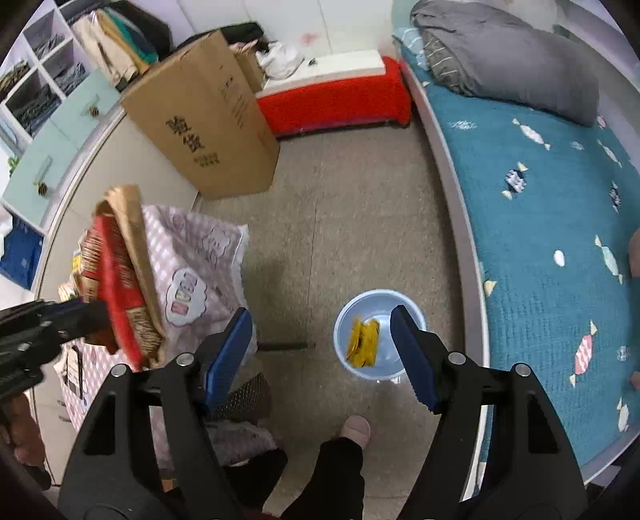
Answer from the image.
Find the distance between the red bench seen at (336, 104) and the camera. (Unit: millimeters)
1124 mm from the camera.
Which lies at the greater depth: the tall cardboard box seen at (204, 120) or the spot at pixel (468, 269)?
The tall cardboard box seen at (204, 120), by depth.
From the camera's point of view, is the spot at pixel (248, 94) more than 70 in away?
no
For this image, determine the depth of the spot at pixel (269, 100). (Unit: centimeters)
It's roughly 110.4 cm from the lens.
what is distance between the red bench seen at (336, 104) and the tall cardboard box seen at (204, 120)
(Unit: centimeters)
roughly 66.2 cm
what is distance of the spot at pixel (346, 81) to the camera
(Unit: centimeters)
Somewhere near 100.0 cm.
